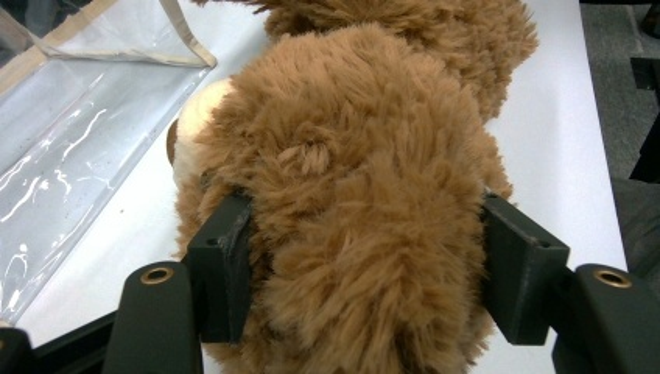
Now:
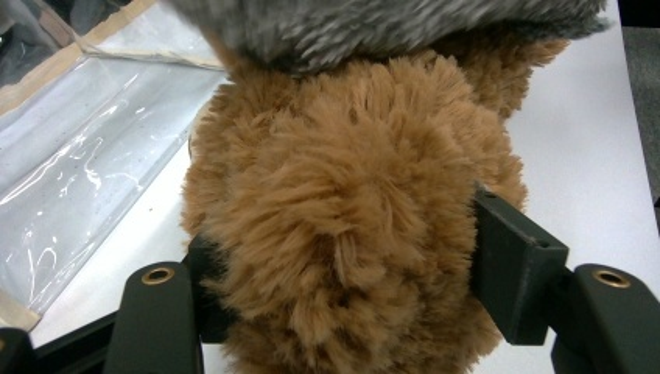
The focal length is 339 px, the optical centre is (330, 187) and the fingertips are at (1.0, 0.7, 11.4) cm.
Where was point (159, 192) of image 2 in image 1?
[130, 192]
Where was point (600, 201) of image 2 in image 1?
[565, 186]
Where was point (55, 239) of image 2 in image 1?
[24, 246]
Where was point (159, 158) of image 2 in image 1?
[128, 158]
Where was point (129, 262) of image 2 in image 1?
[104, 265]
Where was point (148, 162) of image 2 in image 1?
[117, 163]
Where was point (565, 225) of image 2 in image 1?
[544, 212]
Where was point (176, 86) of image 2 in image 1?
[143, 85]
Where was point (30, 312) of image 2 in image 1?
[1, 322]
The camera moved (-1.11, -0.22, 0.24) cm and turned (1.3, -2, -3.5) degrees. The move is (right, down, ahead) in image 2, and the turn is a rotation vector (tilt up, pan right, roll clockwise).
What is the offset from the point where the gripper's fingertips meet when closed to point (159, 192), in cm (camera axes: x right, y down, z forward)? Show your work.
In image 1: (130, 192)
Lens distortion: small
With the camera's turn undone = (130, 192) rotated by (-1.3, 2, 3.5) degrees = (145, 188)
Disparity in x = 145 - 159 = -14 px
Pixels from centre = 145 - 330 = -185 px
Depth = (focal length * move right - pixels from centre * move ahead) / disparity = (339 * (-1.11) - (-185) * 0.24) / (-14) = (-376.29 - (-44.4)) / (-14) = -331.89 / (-14) = 23.7 cm
Right of the camera = (x - centre x) * depth / focal length = (159 - 330) * 23.7 / 339 = -12.0 cm
Down from the camera = (y - centre y) * depth / focal length = (192 - 187) * 23.7 / 339 = 0.3 cm
From the fingertips = (right, down, depth) - fingertips = (-12.0, 0.3, 23.7) - (1.0, 0.7, 11.4) = (-13.0, -0.4, 12.3) cm
If I closed now, would that point be between the fingertips? no
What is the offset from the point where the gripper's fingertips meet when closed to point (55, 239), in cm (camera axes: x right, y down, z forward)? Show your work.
In image 1: (24, 246)
Lens distortion: small
With the camera's turn undone = (24, 246) rotated by (-1.3, 2, 3.5) degrees = (41, 234)
Disparity in x = 41 - 55 = -14 px
Pixels from centre = 41 - 330 = -289 px
Depth = (focal length * move right - pixels from centre * move ahead) / disparity = (339 * (-1.11) - (-289) * 0.24) / (-14) = (-376.29 - (-69.36)) / (-14) = -306.93 / (-14) = 21.9 cm
Right of the camera ≈ -18.0 cm
Down from the camera ≈ 3.4 cm
From the fingertips = (right, down, depth) - fingertips = (-18.0, 3.4, 21.9) - (1.0, 0.7, 11.4) = (-19.0, 2.7, 10.5) cm
If I closed now, would that point be between the fingertips? no
